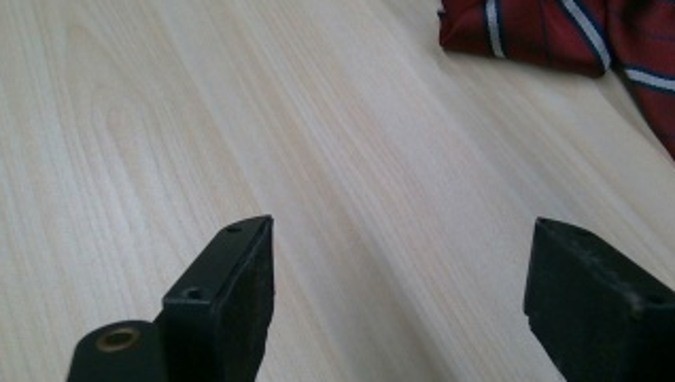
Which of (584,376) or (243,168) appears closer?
(584,376)

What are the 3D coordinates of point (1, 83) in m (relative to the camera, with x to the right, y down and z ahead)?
(-0.146, -0.046, 0.207)

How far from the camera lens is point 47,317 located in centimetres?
16.8

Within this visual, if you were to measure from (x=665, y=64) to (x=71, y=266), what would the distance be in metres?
0.237

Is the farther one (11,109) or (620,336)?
(11,109)

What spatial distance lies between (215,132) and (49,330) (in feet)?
0.309

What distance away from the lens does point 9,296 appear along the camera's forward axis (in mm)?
172

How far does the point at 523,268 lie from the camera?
160 millimetres

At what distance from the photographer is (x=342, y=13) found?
0.206 metres

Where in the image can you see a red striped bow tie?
[629, 32]

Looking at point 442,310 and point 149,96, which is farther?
point 149,96

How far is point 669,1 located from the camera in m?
0.176

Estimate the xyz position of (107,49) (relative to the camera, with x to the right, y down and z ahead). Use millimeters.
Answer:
(-101, -62, 209)

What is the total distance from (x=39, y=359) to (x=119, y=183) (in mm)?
69

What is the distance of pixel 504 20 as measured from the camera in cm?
17.7

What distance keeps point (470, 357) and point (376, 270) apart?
0.043 metres

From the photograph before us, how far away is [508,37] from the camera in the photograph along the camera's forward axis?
0.179 m

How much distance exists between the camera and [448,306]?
0.158 metres
